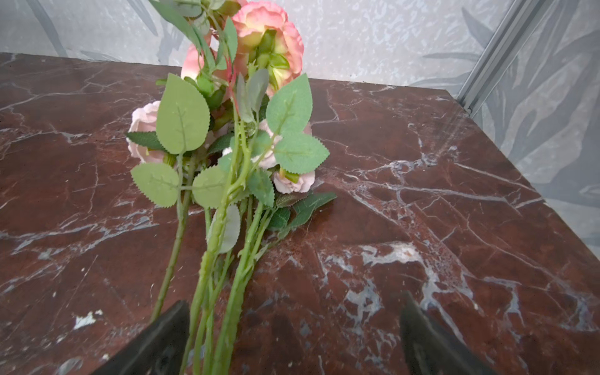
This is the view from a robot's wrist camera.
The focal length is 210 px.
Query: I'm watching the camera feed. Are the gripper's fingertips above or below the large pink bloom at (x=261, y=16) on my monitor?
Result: below
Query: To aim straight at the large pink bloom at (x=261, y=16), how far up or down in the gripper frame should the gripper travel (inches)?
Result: 5.2 in up
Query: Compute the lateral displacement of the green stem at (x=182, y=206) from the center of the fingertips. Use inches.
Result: 3.2 in to the left
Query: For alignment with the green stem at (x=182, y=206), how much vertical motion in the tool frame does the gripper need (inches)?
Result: 0.4 in up
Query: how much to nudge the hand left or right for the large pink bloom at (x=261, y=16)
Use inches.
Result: 1.2 in to the left
